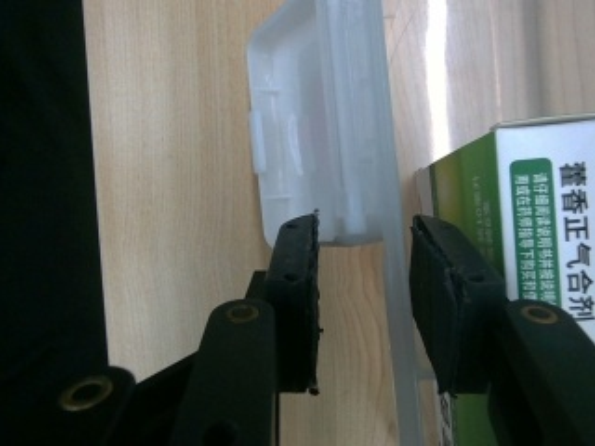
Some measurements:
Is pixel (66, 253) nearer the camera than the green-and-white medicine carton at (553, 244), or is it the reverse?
The green-and-white medicine carton at (553, 244)

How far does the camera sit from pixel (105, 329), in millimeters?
198 millimeters

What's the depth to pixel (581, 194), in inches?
3.1 inches

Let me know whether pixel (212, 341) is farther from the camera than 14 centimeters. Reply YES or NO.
NO

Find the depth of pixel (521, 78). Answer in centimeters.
16.9 centimeters

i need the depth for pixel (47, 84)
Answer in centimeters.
25.0 centimeters

